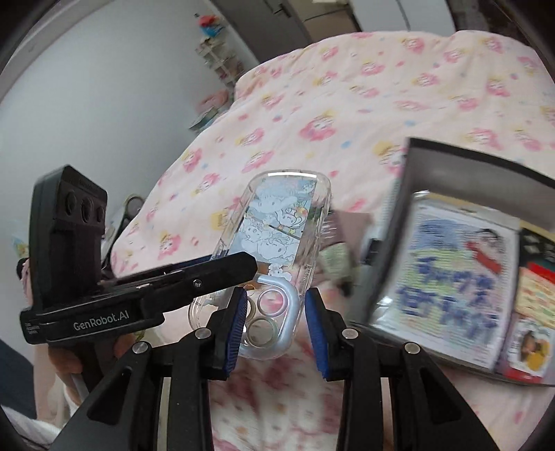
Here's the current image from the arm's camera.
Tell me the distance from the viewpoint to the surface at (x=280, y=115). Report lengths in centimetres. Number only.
57.8
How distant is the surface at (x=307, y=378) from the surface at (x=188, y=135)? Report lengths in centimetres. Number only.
224.5
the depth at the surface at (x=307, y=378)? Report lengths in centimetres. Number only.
21.7
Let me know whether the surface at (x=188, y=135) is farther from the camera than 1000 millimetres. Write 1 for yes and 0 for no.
1
